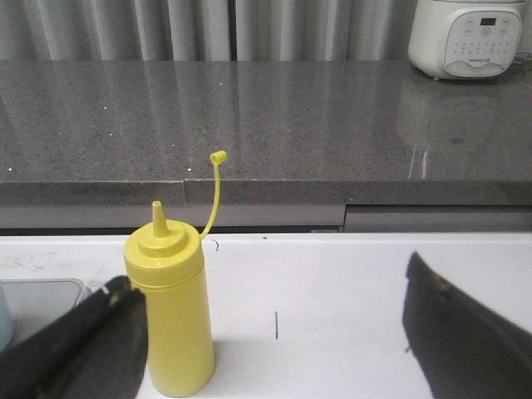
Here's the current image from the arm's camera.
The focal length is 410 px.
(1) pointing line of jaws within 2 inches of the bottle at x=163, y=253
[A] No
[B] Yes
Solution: A
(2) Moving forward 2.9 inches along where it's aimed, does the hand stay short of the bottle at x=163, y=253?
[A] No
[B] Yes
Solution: B
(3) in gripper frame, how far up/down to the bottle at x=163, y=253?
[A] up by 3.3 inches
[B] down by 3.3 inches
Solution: B
